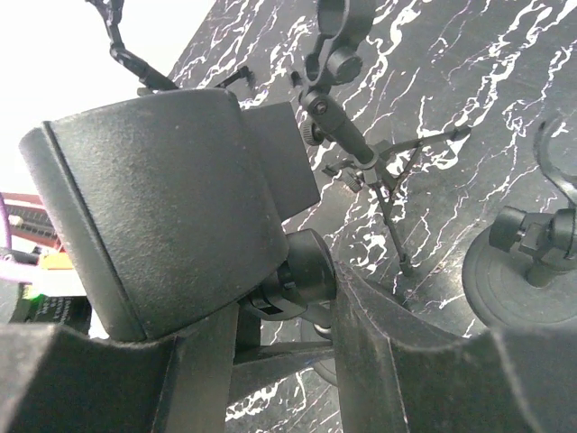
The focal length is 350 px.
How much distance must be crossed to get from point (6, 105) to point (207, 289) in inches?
28.22

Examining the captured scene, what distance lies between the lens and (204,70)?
0.61m

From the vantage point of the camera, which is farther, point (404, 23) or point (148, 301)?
point (404, 23)

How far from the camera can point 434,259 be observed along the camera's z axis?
352 millimetres

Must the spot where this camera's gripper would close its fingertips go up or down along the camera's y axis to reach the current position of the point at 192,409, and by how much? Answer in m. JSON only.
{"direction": "down", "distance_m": 0.017}

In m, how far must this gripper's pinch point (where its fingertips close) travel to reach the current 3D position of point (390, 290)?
0.25

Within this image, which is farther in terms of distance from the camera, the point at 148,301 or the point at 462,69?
the point at 462,69

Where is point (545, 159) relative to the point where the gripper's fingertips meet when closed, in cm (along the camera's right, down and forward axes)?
(11.4, -4.6, 0.4)

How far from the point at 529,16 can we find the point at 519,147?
14.2 cm

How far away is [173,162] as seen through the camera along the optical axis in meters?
0.07

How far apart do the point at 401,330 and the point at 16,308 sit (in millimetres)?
175

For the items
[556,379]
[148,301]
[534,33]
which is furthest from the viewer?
[534,33]

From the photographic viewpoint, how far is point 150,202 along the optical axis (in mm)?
70

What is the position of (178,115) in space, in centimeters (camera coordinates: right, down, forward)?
(-2.4, -2.3, 7.6)

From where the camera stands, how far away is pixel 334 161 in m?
0.44

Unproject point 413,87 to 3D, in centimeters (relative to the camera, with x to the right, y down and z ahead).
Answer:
(14.4, -15.4, 40.7)

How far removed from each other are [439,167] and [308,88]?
21.5 cm

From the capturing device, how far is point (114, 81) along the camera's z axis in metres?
0.67

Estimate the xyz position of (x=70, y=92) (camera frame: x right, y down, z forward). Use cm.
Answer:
(-39.5, -23.1, 63.3)

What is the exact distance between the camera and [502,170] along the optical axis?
33.8 centimetres

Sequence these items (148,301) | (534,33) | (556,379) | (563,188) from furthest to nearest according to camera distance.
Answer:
(534,33), (563,188), (148,301), (556,379)

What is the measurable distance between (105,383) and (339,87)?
467 mm

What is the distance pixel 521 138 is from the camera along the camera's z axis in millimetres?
336

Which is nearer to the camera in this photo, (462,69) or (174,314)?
(174,314)

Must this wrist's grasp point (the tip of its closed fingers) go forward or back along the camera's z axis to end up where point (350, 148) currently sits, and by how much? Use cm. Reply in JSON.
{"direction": "forward", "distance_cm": 12.9}

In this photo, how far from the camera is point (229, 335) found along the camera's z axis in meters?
0.10

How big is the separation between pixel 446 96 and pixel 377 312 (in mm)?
366
